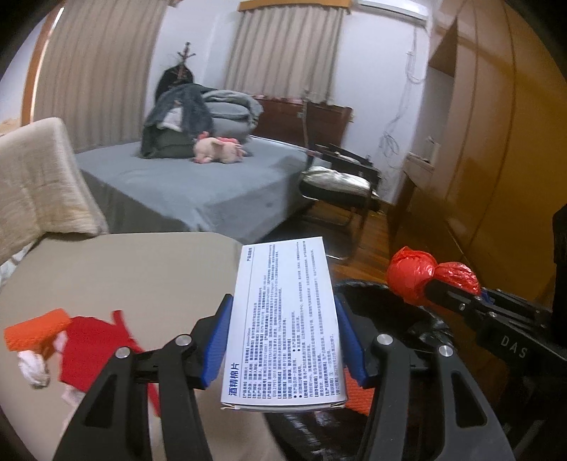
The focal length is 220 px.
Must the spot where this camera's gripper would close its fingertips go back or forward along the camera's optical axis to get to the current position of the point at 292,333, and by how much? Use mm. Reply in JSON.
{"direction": "back", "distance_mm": 37}

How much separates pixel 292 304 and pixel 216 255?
327 mm

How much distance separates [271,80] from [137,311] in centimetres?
271.6

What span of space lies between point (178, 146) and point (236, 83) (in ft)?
5.713

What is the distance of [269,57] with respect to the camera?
1923mm

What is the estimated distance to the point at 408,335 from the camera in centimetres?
33.6

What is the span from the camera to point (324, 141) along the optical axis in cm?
216.1

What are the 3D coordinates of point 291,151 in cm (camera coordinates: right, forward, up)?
(7.0, 183.5, 80.5)

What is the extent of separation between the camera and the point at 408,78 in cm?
155.7

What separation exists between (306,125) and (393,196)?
62.66 inches

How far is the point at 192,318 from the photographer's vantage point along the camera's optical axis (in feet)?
0.902

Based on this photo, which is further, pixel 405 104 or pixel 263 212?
pixel 405 104

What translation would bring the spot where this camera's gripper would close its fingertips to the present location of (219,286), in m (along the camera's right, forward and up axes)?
(-0.105, 0.210, -0.038)

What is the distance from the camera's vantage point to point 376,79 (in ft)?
5.613

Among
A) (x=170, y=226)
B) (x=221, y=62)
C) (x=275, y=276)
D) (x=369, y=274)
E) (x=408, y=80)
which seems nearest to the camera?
(x=275, y=276)

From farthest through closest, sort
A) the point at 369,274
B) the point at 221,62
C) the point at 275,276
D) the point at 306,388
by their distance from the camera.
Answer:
1. the point at 221,62
2. the point at 369,274
3. the point at 275,276
4. the point at 306,388

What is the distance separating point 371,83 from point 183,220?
93.56 inches

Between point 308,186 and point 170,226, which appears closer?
point 170,226

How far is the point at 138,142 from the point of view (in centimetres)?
157.1

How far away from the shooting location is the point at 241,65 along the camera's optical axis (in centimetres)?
207.1

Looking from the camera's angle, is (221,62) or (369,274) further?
(221,62)

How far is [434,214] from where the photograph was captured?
33.09 inches

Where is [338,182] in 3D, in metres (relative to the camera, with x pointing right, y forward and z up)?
(0.297, 1.130, 0.321)

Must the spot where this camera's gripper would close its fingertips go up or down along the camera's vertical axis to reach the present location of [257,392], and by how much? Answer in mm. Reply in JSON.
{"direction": "down", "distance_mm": 27}

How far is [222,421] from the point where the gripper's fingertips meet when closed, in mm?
175

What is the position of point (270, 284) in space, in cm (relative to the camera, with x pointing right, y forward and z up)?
(-0.7, 11.5, -2.3)

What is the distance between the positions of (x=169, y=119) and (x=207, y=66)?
2174mm
